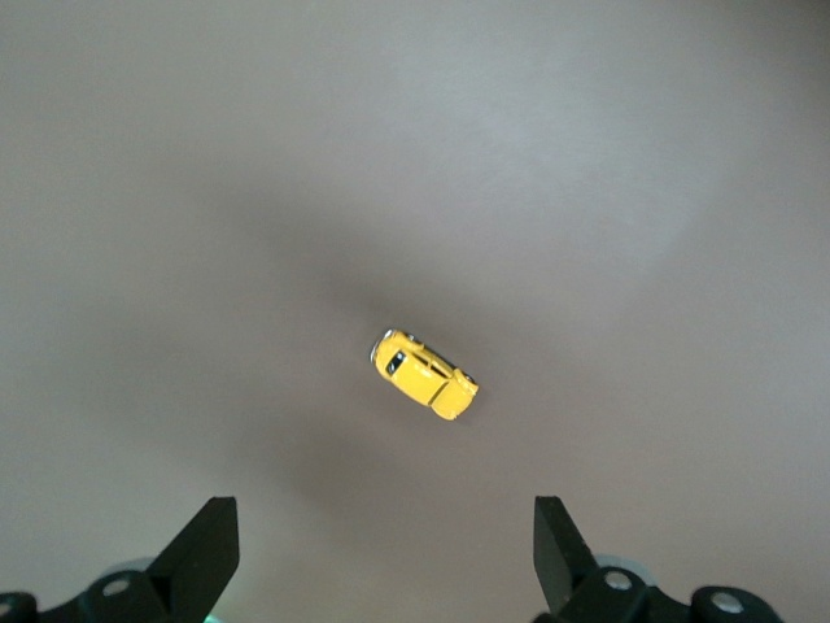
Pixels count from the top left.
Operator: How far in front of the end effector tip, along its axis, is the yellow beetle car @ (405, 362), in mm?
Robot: 307
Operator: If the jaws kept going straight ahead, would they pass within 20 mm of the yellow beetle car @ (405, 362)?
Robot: yes
